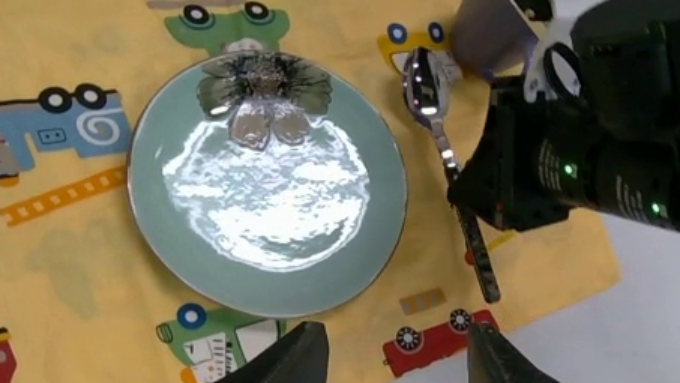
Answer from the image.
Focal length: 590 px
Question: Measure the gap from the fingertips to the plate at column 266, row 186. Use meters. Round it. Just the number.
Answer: 0.31

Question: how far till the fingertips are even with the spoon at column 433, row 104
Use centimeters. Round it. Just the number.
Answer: 32

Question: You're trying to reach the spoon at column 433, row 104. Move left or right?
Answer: right

